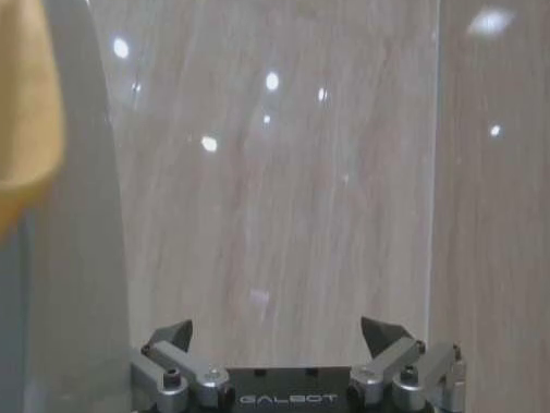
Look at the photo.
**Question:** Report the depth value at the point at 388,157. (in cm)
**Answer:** 50.3 centimetres

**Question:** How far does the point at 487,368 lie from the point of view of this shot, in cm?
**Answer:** 39.3 centimetres

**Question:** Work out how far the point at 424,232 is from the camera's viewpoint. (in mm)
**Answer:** 474 millimetres

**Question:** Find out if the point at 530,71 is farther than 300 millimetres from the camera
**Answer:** yes

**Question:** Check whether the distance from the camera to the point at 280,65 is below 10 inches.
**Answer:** no

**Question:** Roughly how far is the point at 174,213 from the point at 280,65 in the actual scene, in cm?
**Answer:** 22.9 centimetres

